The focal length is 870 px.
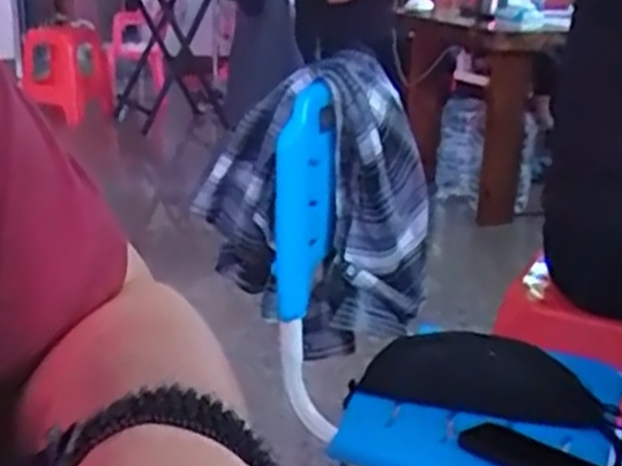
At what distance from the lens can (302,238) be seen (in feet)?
3.444

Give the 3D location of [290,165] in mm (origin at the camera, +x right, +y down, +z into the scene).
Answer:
(-24, -78, 1002)

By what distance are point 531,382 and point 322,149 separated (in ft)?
1.410

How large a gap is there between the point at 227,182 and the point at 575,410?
1.827 feet

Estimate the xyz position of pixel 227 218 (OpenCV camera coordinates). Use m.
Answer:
(-0.115, -0.020, 1.205)

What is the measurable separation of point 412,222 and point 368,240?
0.243 feet

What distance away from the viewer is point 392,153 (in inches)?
45.70

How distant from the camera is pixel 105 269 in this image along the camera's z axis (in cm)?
29.6

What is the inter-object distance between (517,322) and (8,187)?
4.461 ft

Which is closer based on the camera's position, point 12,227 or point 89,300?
point 12,227

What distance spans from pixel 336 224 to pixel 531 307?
18.94 inches

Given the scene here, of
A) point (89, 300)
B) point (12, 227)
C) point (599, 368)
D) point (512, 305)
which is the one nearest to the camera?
point (12, 227)

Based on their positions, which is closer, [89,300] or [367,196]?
[89,300]

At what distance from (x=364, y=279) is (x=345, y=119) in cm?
21.7

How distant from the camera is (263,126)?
1.161 metres

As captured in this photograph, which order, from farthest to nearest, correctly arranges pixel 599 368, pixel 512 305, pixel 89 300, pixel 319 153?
pixel 512 305 > pixel 599 368 > pixel 319 153 > pixel 89 300

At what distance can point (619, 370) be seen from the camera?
132.3 centimetres

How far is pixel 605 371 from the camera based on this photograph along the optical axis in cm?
135.4

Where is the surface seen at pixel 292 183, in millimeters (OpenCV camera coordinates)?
(-22, -58, 1017)

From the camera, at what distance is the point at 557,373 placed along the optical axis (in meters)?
1.155

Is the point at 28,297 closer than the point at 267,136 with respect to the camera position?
Yes

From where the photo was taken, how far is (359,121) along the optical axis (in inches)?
45.24

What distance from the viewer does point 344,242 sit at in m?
1.177
